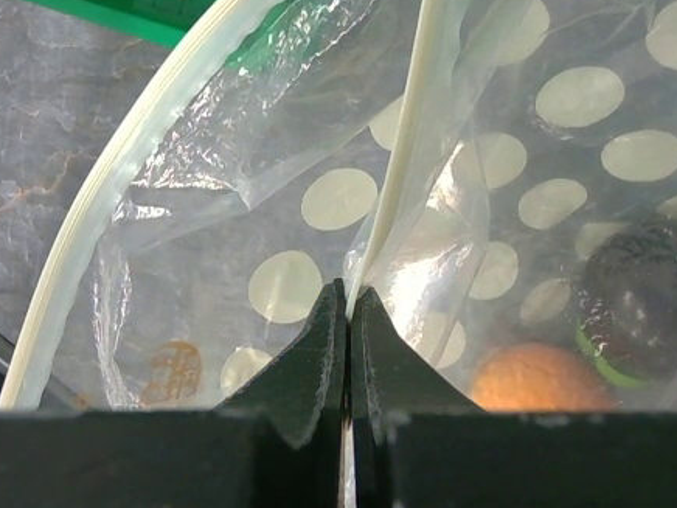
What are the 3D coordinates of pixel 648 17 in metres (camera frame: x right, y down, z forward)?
(0.125, -0.095, 0.233)

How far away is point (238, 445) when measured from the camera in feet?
0.112

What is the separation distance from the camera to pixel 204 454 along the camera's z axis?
3.4 cm

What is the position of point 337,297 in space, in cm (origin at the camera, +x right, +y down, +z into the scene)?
(0.0, 0.9, 13.3)

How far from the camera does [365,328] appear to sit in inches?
4.40

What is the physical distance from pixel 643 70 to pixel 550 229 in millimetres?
77

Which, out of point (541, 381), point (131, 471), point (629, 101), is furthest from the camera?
point (541, 381)

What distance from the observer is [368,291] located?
0.444ft

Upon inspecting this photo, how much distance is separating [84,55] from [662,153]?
0.396m

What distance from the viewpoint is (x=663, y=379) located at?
0.270 metres

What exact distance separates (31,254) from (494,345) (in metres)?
0.385

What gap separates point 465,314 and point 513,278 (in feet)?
0.091

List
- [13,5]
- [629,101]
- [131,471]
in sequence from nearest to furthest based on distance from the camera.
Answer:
[131,471], [629,101], [13,5]

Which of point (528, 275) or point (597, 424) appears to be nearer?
point (597, 424)

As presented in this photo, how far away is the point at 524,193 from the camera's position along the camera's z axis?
0.855 ft

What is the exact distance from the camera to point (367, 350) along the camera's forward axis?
0.331ft

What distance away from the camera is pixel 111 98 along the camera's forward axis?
438 mm

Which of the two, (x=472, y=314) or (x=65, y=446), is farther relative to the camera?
(x=472, y=314)

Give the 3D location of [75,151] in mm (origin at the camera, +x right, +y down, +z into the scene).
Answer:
(-199, -78, 461)

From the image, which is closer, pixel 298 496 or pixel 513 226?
pixel 298 496

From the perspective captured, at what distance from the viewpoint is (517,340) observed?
0.280m

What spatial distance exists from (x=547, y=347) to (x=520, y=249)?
0.046m

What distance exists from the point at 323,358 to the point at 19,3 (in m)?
0.505
